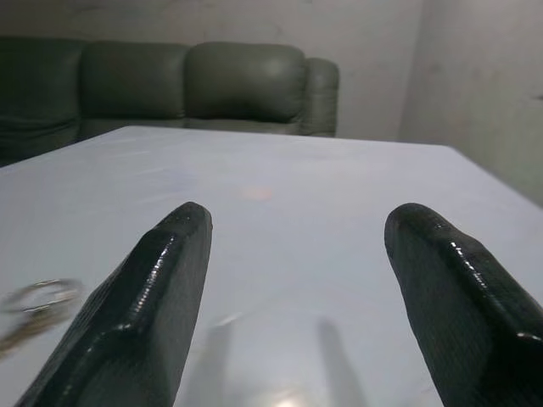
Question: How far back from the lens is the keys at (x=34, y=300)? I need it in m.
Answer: Depth: 0.203 m.

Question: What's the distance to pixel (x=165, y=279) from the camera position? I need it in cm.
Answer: I'd estimate 6.3 cm.

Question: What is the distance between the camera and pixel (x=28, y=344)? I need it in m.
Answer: Around 0.176 m.

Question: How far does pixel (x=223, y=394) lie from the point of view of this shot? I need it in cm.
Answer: Around 15.6 cm.

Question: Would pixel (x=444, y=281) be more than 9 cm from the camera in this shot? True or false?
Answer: False

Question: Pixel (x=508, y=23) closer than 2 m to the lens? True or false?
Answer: True

